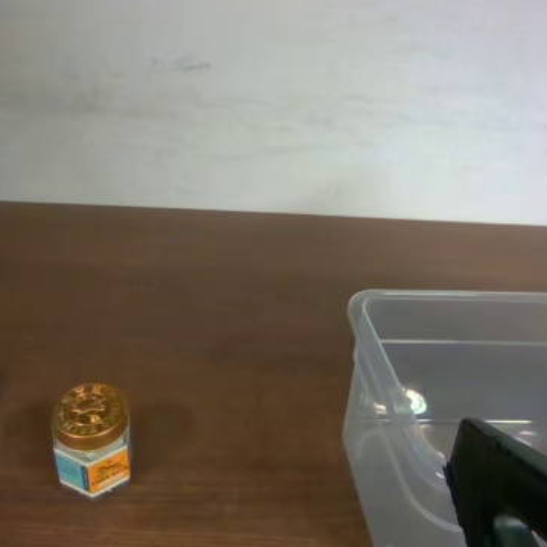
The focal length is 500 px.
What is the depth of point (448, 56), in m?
0.539
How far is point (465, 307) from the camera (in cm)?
28.3
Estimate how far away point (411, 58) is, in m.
0.541
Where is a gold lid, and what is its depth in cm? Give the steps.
Location: (91, 409)
Opposite edges: (53, 416), (128, 416)
Apparent size = 128 - 53 = 75 px
Actual size ~ 3.9 cm
Depth = focal length * actual size / apparent size = 500 * 3.9 / 75 = 26.0 cm
